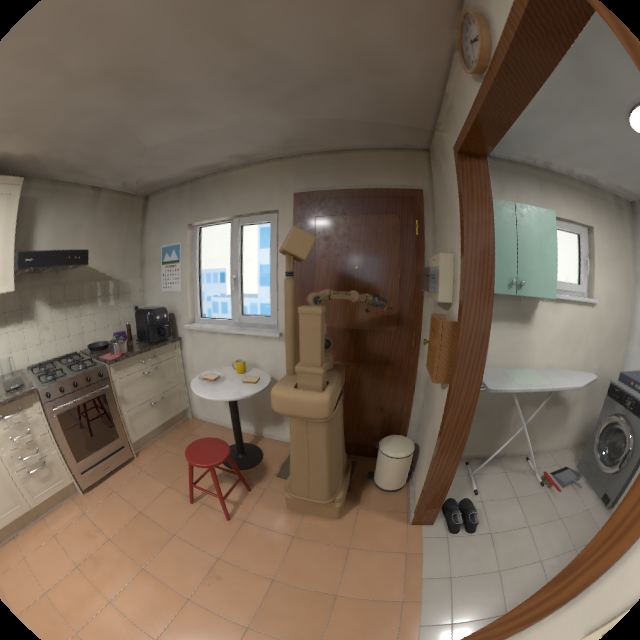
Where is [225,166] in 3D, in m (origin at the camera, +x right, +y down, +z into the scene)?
(-0.796, -1.293, 1.788)

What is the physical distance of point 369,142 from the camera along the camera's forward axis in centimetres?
145.3

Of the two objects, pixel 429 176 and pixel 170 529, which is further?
pixel 429 176

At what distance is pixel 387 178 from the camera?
155.3 centimetres

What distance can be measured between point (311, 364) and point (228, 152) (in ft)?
5.372

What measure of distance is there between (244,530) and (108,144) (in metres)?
2.613

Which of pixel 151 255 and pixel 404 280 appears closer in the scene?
pixel 404 280

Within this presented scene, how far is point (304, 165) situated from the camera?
1.681 meters

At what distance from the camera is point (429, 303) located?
5.349 feet

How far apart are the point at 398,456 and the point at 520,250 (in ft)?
4.979

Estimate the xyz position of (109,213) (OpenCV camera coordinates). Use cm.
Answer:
(-204.4, -103.4, 173.9)

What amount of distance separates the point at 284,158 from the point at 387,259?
1126 mm

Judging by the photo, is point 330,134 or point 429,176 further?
point 429,176

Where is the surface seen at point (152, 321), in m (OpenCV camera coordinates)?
(-1.443, 0.013, 1.882)

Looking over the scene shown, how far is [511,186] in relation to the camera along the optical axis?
1307 millimetres

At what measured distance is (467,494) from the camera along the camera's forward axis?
4.352 feet

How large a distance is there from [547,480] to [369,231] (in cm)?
239.3

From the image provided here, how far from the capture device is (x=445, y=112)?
34.33 inches

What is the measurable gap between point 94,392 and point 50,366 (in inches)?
22.43

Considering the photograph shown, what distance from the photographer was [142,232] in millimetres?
2202

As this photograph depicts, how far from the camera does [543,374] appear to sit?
126.8 centimetres
